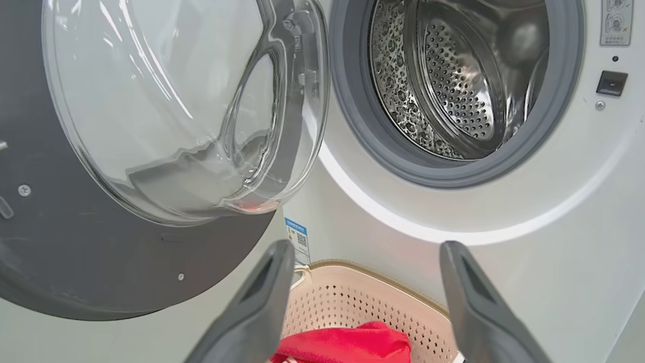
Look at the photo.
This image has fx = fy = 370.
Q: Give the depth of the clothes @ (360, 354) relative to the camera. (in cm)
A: 47.8 centimeters
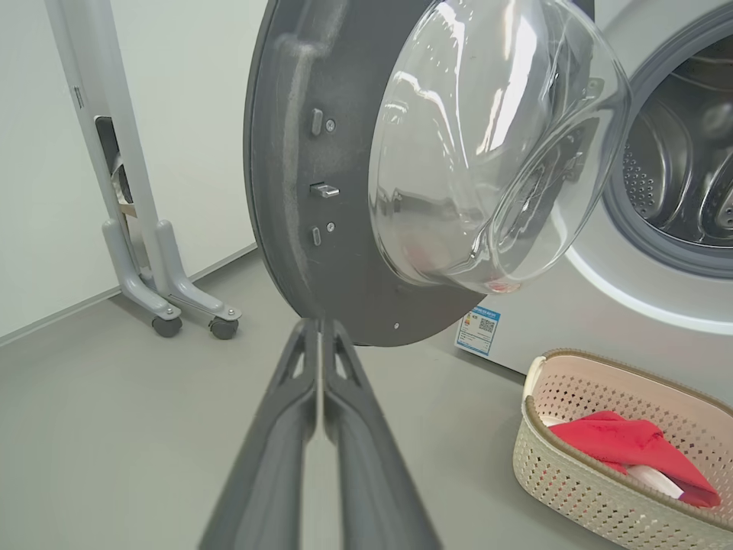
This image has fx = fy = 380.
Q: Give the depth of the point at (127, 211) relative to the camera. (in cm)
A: 75.3 centimeters
